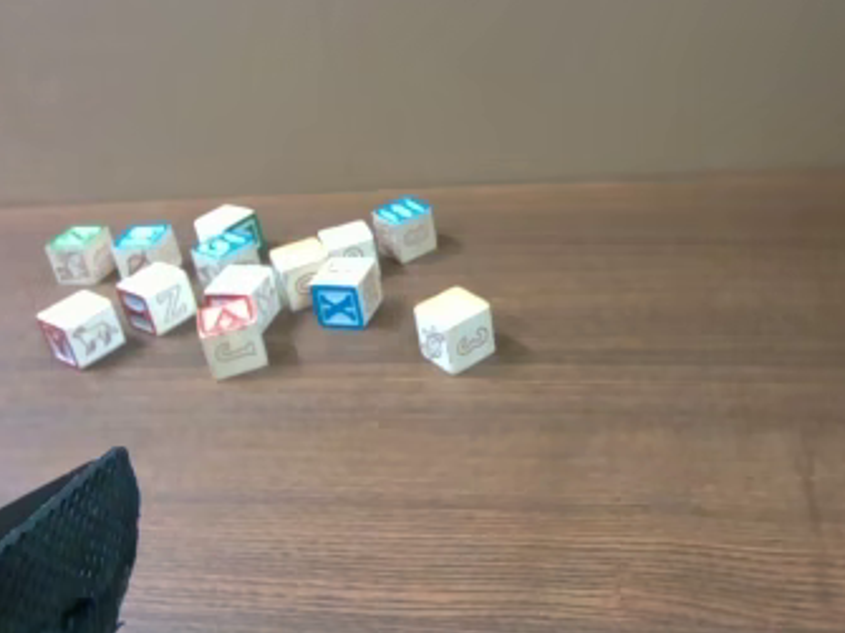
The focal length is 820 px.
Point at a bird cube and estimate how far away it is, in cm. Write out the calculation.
Location: (155, 291)
Opposite edges: (127, 313), (188, 283)
Size in pixels = √((188 - 127)² + (313 - 283)²) = 68 px
Actual size ≈ 3.9 cm
Depth = focal length · actual size / size in pixels = 820 · 3.9 / 68 = 47.0 cm
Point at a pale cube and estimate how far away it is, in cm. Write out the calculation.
Location: (346, 283)
Opposite edges: (311, 293), (382, 293)
Size in pixels = 382 - 311 = 71 px
Actual size ≈ 3.9 cm
Depth = focal length · actual size / size in pixels = 820 · 3.9 / 71 = 45.0 cm
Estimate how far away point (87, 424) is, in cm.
40.8
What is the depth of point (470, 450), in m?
0.37
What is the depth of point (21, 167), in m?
0.68
